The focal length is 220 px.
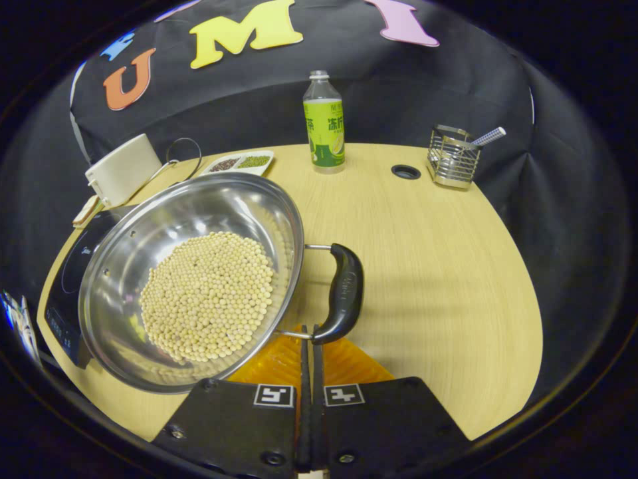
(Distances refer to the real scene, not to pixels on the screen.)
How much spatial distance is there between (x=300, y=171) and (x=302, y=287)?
274 millimetres

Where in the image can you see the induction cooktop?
(69, 286)

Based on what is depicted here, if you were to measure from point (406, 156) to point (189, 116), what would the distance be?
69.0cm

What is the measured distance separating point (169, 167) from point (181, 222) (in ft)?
1.537

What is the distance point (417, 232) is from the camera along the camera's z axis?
0.837 feet

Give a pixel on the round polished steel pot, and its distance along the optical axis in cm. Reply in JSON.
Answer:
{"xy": [192, 279], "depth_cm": 21.5}

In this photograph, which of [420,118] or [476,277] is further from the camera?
[420,118]

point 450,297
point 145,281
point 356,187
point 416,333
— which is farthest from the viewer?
point 356,187

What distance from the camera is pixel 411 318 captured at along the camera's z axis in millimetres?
177

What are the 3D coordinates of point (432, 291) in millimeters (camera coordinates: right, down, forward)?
(118, 59, 194)

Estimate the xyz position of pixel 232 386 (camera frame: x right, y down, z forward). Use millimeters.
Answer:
(-33, 65, 60)

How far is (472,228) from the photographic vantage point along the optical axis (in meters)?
0.251

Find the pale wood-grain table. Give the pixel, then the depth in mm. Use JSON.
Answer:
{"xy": [431, 266], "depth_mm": 216}

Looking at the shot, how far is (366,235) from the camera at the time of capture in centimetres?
26.0

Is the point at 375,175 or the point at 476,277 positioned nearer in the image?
the point at 476,277

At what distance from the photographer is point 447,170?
0.304m

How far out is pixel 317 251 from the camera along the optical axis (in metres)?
0.248

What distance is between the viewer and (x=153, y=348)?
0.144 metres

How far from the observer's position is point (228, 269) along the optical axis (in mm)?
224
